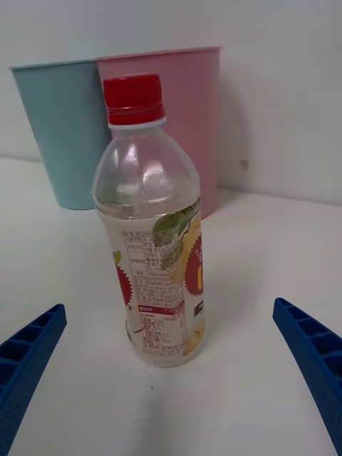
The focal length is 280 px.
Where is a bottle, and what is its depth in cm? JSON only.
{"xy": [147, 198], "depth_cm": 15.5}
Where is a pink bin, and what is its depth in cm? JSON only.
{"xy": [190, 86], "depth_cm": 32.3}
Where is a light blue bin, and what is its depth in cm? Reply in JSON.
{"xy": [67, 115], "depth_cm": 40.3}
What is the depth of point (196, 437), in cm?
18.6
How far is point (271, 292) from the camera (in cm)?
29.0
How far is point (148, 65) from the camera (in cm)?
30.2
